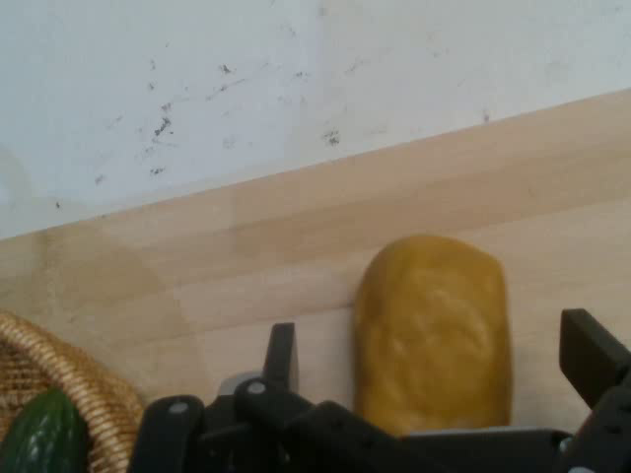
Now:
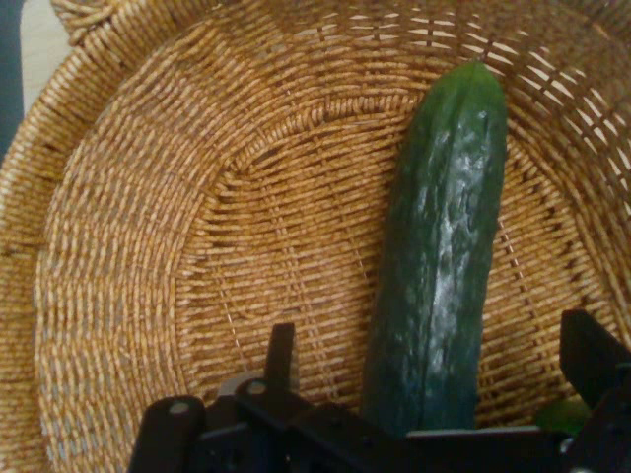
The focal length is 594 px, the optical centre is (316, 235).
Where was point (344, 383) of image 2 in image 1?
out of view
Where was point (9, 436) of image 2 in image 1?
out of view
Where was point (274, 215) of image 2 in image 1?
out of view
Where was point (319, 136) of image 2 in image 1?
out of view
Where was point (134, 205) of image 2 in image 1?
out of view
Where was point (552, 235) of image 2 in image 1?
out of view
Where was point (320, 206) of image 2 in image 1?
out of view
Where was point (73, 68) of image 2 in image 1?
out of view
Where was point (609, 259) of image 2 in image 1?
out of view
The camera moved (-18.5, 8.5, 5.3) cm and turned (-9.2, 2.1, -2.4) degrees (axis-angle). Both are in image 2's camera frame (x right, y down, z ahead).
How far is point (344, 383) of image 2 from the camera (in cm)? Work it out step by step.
Match in image 1: out of view, so can't triangulate
Depth by eye: about 24.5 cm
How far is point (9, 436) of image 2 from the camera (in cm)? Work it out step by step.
Match in image 1: out of view, so can't triangulate
Depth by eye: about 20.5 cm
